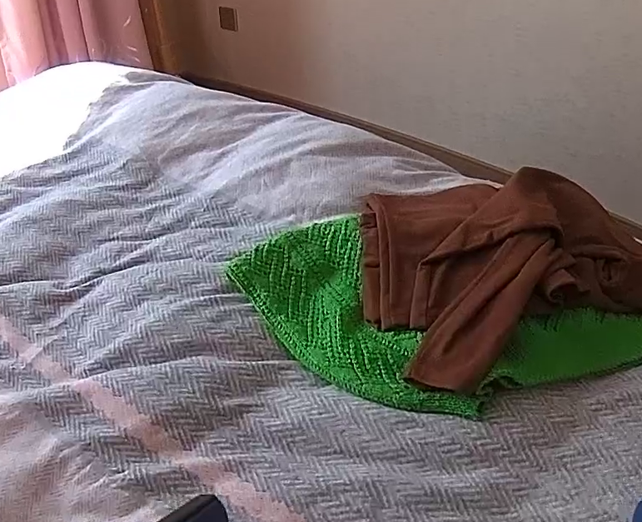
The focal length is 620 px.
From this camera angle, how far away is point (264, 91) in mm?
2077

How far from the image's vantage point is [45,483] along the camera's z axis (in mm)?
500

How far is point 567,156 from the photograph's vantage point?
4.903 feet

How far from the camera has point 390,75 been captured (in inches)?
67.56

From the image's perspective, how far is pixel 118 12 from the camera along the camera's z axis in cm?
173.6

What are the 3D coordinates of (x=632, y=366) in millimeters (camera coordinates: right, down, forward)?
(306, 100, 550)

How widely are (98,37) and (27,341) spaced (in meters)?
1.380

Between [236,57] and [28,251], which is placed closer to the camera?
[28,251]

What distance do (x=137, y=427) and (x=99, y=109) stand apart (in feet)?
2.053

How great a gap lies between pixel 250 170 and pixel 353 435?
0.415 m

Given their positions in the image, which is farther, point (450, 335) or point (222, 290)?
point (222, 290)

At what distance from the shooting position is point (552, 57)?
1.366 metres

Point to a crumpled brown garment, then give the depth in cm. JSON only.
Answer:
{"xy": [515, 262], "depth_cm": 59.7}

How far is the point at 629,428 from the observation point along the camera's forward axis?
0.495m

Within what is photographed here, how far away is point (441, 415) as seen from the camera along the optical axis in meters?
0.519

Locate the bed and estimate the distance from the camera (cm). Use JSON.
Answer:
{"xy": [32, 321], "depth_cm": 66.2}

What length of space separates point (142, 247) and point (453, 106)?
3.743 ft

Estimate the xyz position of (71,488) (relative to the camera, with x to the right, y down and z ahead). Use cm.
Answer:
(-23.0, 19.0, 49.5)

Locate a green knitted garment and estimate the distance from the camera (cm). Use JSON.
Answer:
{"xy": [332, 321], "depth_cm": 59.9}

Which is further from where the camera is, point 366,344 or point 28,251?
point 28,251
